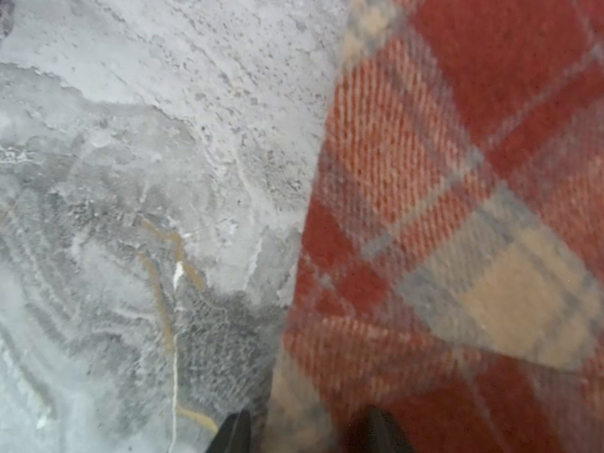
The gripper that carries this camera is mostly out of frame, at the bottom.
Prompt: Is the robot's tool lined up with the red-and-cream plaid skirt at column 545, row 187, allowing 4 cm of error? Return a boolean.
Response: false

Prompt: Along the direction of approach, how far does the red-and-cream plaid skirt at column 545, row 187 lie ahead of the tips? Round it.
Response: approximately 4 cm

